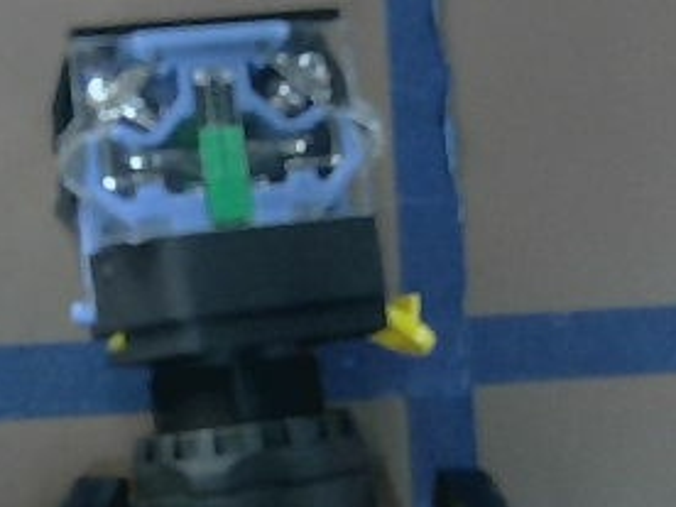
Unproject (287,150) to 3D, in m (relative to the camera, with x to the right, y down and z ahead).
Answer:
(-0.006, -0.012, 0.133)

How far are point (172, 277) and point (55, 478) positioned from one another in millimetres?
40

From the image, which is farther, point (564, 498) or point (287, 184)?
point (564, 498)

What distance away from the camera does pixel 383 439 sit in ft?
0.530

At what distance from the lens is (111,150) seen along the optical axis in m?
0.127

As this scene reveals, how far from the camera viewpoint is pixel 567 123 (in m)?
0.174

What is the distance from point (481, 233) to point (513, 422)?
2.7 centimetres

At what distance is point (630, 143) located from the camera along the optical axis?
17.6 centimetres

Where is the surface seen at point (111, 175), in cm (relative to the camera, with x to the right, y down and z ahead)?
(-2.5, -0.9, 12.7)

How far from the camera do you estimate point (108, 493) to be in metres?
0.139

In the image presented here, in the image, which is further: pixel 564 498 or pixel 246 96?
pixel 564 498

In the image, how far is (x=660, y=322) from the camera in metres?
0.175

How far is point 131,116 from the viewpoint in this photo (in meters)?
0.128

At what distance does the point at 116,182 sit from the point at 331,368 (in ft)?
0.157

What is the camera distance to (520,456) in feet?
0.549

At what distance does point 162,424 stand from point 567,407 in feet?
0.212

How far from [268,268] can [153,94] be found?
0.024 meters

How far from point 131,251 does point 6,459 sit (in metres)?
0.039

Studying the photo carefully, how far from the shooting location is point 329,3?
16.5 cm

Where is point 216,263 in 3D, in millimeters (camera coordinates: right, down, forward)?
(-13, 1, 126)
